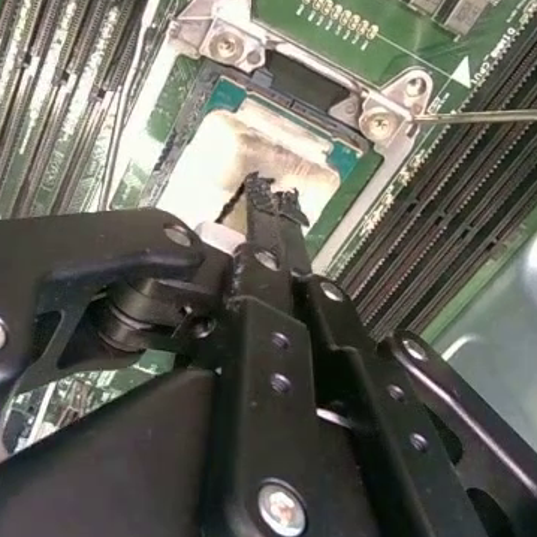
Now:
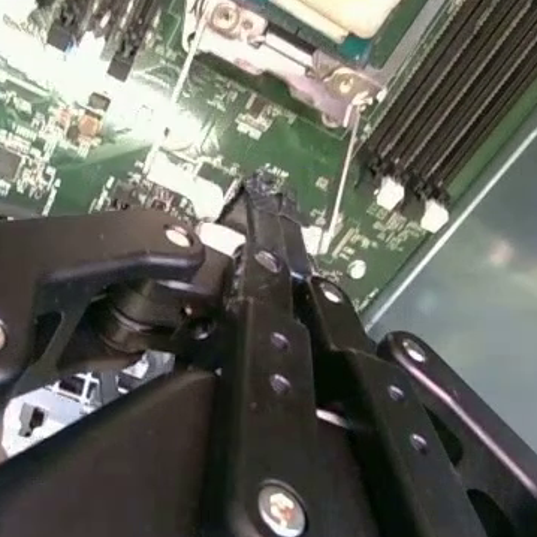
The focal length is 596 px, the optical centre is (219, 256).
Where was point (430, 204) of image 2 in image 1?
hidden
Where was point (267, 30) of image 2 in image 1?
hidden
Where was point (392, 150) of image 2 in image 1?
hidden
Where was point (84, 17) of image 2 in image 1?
out of view
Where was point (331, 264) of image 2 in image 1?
hidden
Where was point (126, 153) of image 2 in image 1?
hidden
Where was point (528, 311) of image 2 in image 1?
out of view
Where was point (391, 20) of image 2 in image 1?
hidden
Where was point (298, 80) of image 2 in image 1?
hidden
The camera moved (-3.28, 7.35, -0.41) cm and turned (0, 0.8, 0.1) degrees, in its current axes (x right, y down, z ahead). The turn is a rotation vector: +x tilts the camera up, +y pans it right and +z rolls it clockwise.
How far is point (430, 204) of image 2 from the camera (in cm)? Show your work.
Same point in image 1: hidden, so can't triangulate
Depth by eye ~ 22.0 cm
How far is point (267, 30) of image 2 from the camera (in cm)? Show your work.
Same point in image 1: hidden, so can't triangulate
Depth by eye ~ 19.3 cm
